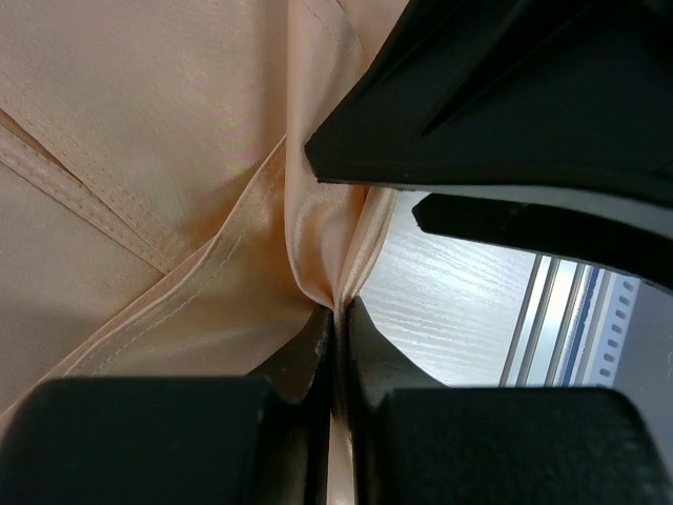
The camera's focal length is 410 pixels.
Q1. Looking at this photo, what's the depth of the point at (572, 95)? Round it. Reply in plain English.
A1. Maybe 3 inches.

Q2. What distance is there between the point at (313, 264) and the point at (572, 95)? Round it. Reply in plain English.
A2. roughly 3 inches

Q3. How far off is the point at (396, 184) from whoever took this picture? Round it. Reply in plain English.
A3. The camera is 4 inches from the point at (396, 184).

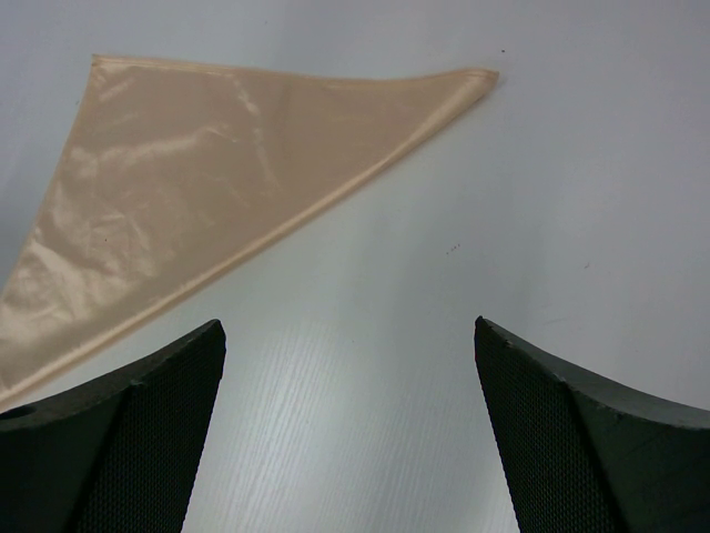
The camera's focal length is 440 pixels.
Q4. Looking at this photo, what's the depth of the point at (287, 278)? Round it. Reply in plain English.
A4. Maybe 16 inches.

Q5. What distance is there between the point at (293, 157) and the point at (94, 213)? Round it. Reply in plain English.
A5. roughly 9 inches

Q6. How far off is the point at (94, 213) from whoever took this picture? Round it. Reply in plain English.
A6. The camera is 19 inches from the point at (94, 213).

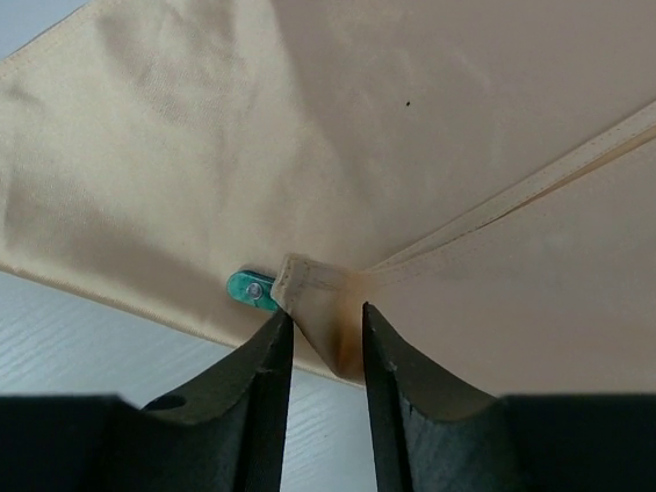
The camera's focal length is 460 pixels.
Q7. Looking at this photo, what's the depth of the point at (516, 280)? Round it. Reply in plain English.
A7. Maybe 7 inches.

Q8. What distance is there between the point at (599, 448) and the point at (516, 280)? Round it. Reply in plain English.
A8. roughly 6 inches

Q9. How far off is the point at (196, 88) from whoever took this picture? Round it. Reply in plain English.
A9. The camera is 8 inches from the point at (196, 88).

